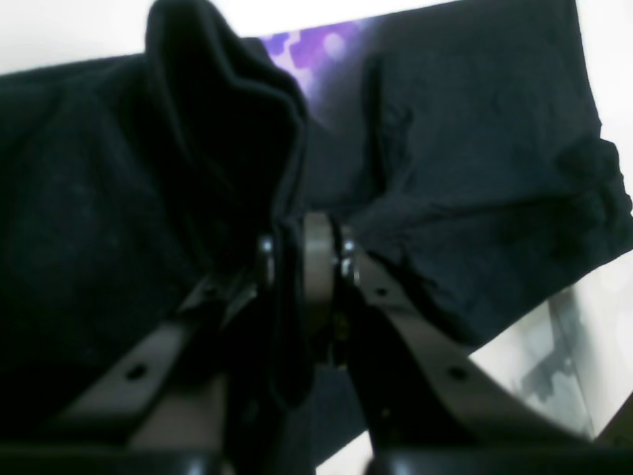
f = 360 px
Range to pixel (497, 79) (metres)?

0.224

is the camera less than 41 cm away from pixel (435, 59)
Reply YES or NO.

YES

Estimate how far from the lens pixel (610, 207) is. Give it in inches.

10.0

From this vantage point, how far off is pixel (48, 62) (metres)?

0.125

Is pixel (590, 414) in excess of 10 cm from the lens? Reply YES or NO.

YES

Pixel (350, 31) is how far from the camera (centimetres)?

18.0

